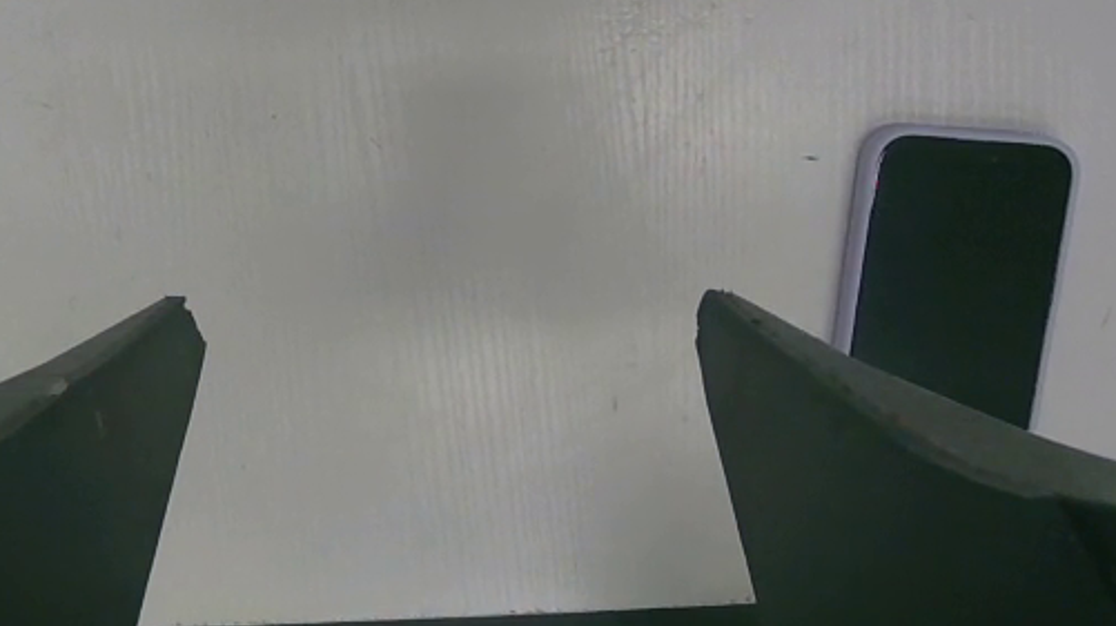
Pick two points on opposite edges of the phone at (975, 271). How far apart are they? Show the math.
Real size: about 7.5 cm
Opposite edges: (847, 247), (1055, 286)
Size in pixels = sqrt((1055 - 847)^2 + (286 - 247)^2) = 212 px
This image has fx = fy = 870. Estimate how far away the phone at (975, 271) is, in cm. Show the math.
Distance from the camera = focal length * real size / size in pixels = 870 * 7.5 / 212 = 30.8 cm
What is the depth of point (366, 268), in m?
0.34
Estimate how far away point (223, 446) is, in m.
0.35
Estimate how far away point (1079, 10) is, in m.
0.31
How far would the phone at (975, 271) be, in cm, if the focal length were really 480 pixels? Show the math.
Distance from the camera = focal length * real size / size in pixels = 480 * 7.5 / 212 = 17.0 cm
